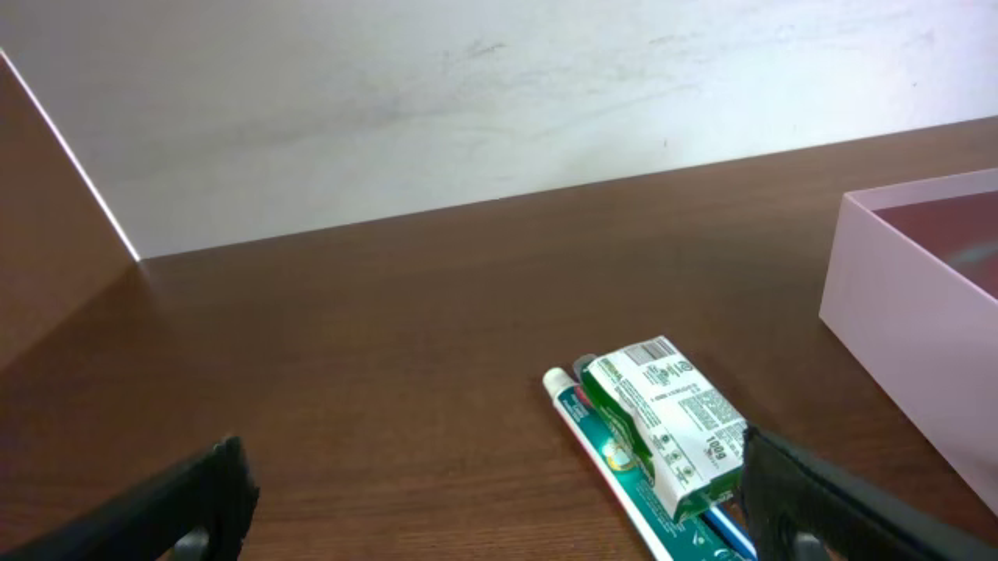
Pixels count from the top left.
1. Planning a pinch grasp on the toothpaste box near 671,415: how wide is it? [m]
Approx. 0.054m.
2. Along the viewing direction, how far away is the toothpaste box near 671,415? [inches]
Approx. 9.7in.
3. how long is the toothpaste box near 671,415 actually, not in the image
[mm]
Approx. 86mm.
